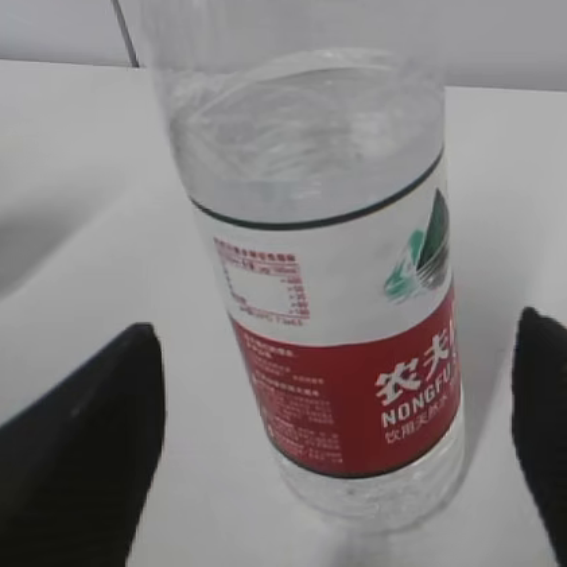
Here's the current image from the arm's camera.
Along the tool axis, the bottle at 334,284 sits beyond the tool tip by 26 mm.
